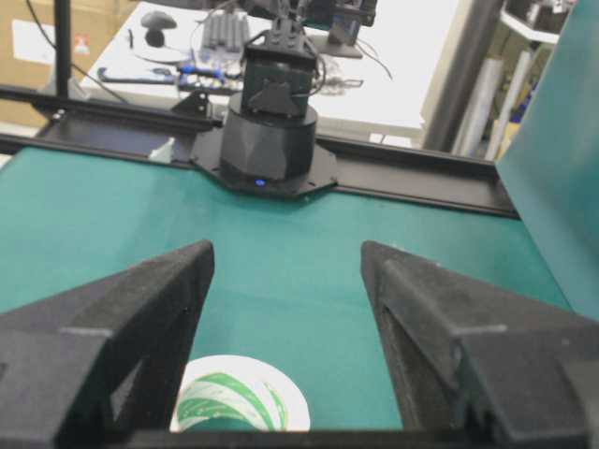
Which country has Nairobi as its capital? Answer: Kenya
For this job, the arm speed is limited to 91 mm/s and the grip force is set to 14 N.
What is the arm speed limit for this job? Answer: The arm speed limit is 91 mm/s.
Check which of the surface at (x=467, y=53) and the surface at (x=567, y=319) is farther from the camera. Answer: It would be the surface at (x=467, y=53).
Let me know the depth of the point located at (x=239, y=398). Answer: Looks like 43.9 cm.
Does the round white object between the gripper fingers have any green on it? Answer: Yes, it does.
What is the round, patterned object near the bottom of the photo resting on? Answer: It is resting on the green work surface.
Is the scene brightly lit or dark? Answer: The scene is brightly and fairly evenly lit.
